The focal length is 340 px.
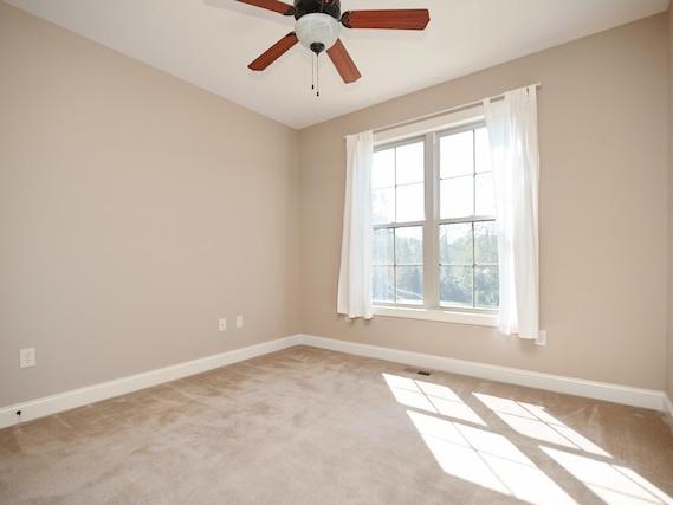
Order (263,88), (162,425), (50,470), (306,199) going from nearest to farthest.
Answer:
(50,470) → (162,425) → (263,88) → (306,199)

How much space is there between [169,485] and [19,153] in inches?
91.4

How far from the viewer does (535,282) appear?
8.97 ft

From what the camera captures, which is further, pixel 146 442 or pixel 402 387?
pixel 402 387

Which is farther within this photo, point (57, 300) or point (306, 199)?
point (306, 199)

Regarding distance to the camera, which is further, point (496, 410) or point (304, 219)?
point (304, 219)

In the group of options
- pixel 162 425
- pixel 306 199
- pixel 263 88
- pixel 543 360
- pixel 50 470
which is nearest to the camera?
pixel 50 470

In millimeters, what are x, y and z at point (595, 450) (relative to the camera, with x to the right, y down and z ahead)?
(1438, 1097, 1899)

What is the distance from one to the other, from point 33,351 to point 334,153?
11.0 ft

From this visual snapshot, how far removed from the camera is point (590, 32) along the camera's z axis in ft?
8.51

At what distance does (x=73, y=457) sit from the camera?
180 cm

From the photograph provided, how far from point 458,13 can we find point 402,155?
144 cm

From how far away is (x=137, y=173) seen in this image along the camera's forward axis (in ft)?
9.37

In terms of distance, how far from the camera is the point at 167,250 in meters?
3.06

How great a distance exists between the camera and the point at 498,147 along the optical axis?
2920 millimetres

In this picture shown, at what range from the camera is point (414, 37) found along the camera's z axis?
2629 millimetres

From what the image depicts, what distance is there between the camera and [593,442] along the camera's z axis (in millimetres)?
1971

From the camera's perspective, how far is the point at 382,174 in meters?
3.83

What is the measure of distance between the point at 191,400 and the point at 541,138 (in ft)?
11.5

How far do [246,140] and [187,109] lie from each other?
28.4 inches

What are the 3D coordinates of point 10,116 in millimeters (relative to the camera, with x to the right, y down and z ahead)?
(-2173, -905, 2208)

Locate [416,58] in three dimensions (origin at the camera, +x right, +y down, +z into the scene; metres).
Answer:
(0.69, -1.66, 2.90)

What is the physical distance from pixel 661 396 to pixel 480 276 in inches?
56.4
